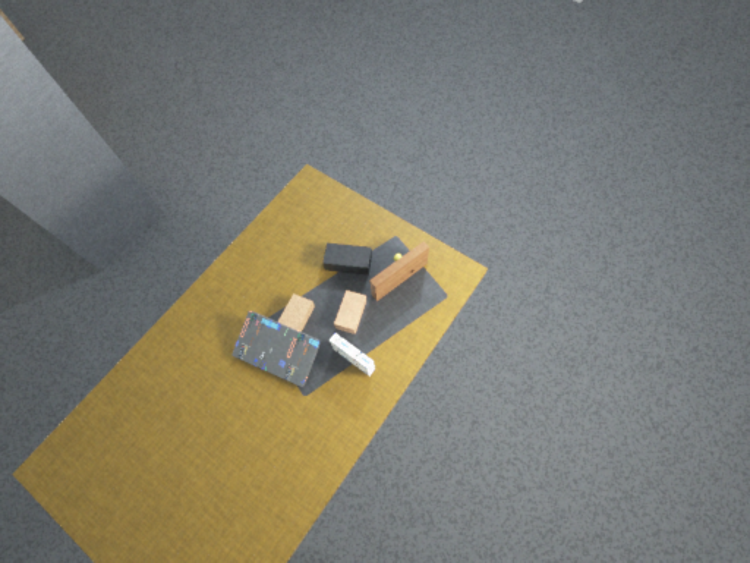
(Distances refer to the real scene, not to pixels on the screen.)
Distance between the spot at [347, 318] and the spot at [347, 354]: 10 cm
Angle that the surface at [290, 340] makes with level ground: 22 deg
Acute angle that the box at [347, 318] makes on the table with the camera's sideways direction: 73 deg
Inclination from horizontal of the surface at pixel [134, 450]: 0 deg
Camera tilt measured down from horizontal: 65 deg
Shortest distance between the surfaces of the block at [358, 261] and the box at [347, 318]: 6 cm
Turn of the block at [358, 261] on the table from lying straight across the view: 8 deg
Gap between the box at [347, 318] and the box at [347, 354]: 3 cm
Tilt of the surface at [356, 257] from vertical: 90 deg
